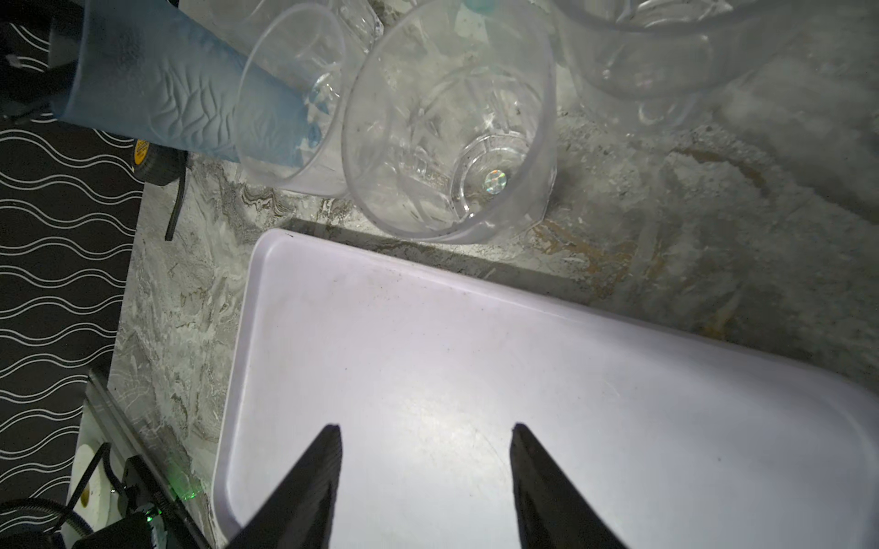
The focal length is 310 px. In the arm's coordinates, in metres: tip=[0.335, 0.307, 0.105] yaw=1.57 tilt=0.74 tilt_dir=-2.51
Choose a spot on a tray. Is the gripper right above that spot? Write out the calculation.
Tray: pixel (712, 443)
Spot straight below the gripper: (503, 381)
Offset right in the image ≈ 0.089 m
Offset up in the image ≈ -0.013 m
Image right, in the arm's axes = (cos(yaw), sin(yaw)) = (cos(1.57), sin(1.57)) = (0.001, 1.000)
Image up, in the arm's axes = (-sin(yaw), cos(yaw)) = (-1.000, 0.001)
Move = offset right · image right + offset up · image up = 0.089 · (0.001, 1.000) + (-0.013) · (-1.000, 0.001) = (0.013, 0.089) m
New position = tip + move = (0.335, 0.307) + (0.013, 0.089) = (0.348, 0.396) m
Length of the move = √(0.013² + 0.089²) = 0.090 m
Lined up (within 0.02 m)? 0.090 ≥ 0.02, so no
